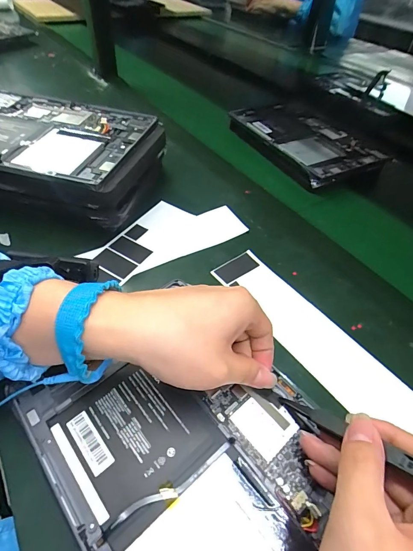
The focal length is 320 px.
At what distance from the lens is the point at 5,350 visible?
7.65 inches

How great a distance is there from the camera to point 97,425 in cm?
23.0

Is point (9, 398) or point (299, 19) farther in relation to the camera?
point (299, 19)

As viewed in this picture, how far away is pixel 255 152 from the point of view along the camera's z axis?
1.847ft

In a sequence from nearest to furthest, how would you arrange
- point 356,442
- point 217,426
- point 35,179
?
1. point 356,442
2. point 217,426
3. point 35,179

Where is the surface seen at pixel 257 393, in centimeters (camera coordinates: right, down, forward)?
(3.9, 9.0, 24.4)

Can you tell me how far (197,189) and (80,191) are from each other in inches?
7.26

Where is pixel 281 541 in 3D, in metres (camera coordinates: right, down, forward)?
(0.045, 0.157, 0.189)

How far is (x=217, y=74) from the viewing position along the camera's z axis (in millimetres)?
850

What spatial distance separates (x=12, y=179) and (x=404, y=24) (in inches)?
99.39

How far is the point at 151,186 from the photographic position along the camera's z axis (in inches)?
17.83

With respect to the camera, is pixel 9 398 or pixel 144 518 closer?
pixel 144 518

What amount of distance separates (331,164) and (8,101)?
1.577 feet

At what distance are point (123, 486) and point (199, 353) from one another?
0.338ft

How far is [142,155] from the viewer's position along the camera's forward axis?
37.5cm

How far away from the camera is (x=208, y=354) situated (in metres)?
0.193

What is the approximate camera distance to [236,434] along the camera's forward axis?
22.7cm

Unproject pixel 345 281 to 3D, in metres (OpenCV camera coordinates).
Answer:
(0.154, 0.006, 0.357)

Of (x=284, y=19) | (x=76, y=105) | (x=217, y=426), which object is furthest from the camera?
(x=284, y=19)

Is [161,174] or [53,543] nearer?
[53,543]

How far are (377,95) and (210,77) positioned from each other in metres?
0.416

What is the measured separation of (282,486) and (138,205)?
337 millimetres

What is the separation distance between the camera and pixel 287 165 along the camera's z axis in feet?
1.691
